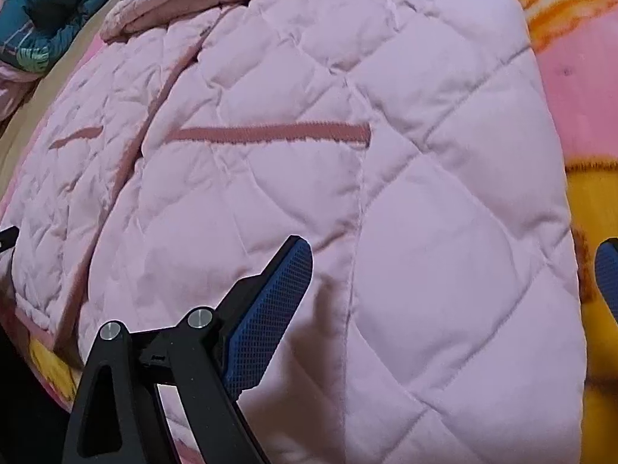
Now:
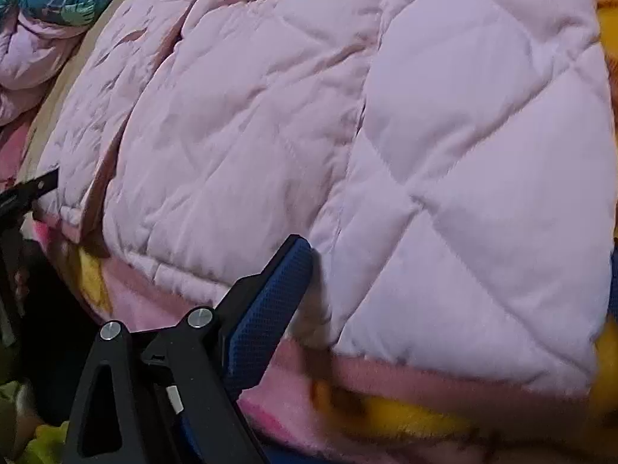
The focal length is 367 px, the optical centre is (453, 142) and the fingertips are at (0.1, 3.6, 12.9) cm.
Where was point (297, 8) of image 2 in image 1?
[270, 173]
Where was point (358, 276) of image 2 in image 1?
[373, 455]
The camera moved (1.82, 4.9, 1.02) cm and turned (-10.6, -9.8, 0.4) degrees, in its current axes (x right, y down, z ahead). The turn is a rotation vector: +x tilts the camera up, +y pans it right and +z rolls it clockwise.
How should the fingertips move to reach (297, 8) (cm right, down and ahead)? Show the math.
Same point in image 1: (270, 173)
Lens distortion: too large to triangulate
Estimated depth ~ 15.7 cm
Right of the camera ~ -7.6 cm
Down from the camera ~ -6.5 cm
Offset = (right, down, depth) - fingertips = (-7.6, -6.5, 15.7) - (0.1, 3.6, 12.9) = (-7.7, -10.1, 2.8) cm
Would closing now pinch that exact spot? no
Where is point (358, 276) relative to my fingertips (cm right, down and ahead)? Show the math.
Same point in image 1: (373, 455)
Lens distortion: too large to triangulate
Estimated depth ~ 9.6 cm
Right of the camera ~ -2.7 cm
Down from the camera ~ 3.8 cm
Offset = (right, down, depth) - fingertips = (-2.7, 3.8, 9.6) - (0.1, 3.6, 12.9) = (-2.8, 0.2, -3.3) cm
Would closing now pinch that exact spot? maybe
